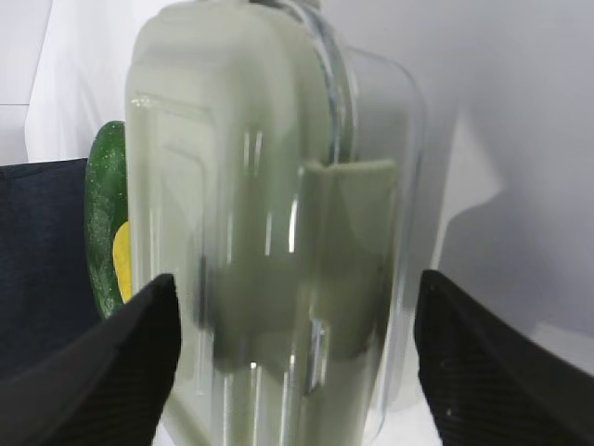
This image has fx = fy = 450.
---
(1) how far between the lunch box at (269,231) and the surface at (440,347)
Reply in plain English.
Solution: They're about 2 inches apart.
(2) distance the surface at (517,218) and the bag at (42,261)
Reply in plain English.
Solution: I'd say 15 inches.
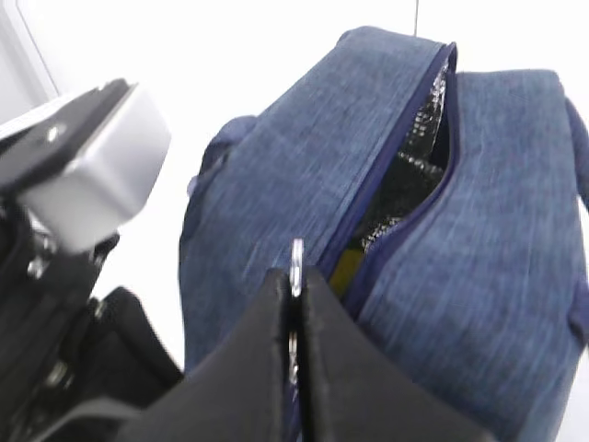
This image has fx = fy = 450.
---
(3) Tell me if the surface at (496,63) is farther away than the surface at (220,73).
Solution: Nope
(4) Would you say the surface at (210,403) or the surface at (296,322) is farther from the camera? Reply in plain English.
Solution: The more distant is the surface at (296,322).
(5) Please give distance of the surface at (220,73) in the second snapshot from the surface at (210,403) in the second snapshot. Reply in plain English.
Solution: approx 26 inches
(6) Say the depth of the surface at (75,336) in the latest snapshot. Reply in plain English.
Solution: Maybe 6 inches.
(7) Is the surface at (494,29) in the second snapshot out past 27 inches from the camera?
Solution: Nope
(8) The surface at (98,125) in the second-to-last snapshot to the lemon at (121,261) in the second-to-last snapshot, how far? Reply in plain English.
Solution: They're about 8 inches apart.
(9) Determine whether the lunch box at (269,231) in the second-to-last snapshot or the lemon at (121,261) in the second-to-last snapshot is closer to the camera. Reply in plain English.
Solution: the lunch box
